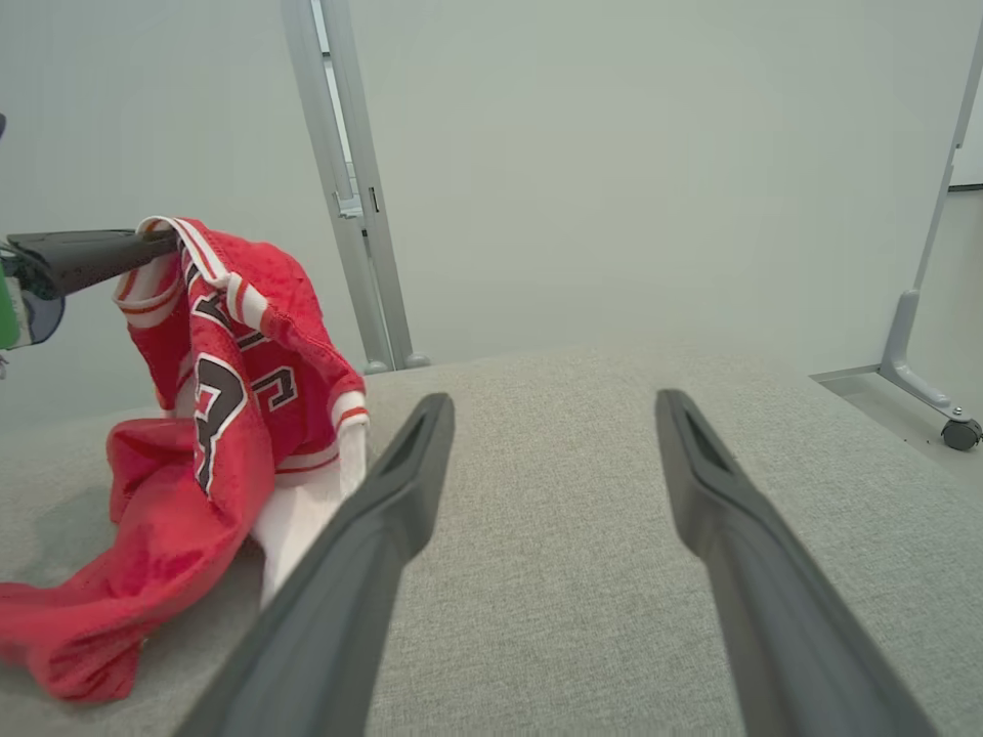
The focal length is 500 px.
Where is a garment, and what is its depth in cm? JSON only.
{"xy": [256, 382], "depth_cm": 29.2}
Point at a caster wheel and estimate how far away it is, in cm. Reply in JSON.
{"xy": [962, 433], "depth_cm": 93.0}
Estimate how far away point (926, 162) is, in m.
0.89
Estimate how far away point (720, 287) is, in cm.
90.4
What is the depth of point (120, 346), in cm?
71.7
